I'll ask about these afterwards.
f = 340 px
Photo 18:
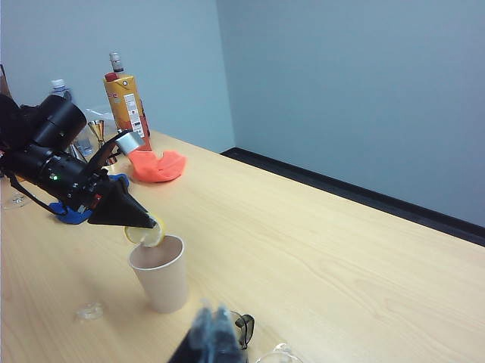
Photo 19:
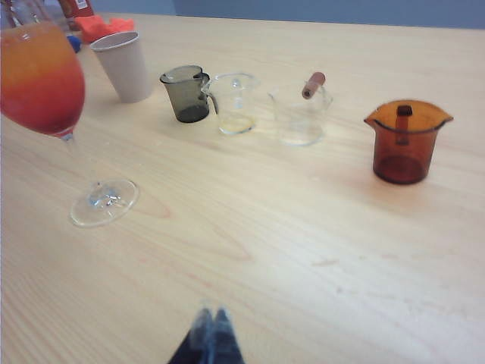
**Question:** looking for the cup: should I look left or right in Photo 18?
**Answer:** Left

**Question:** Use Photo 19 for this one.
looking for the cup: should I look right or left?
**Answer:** Left

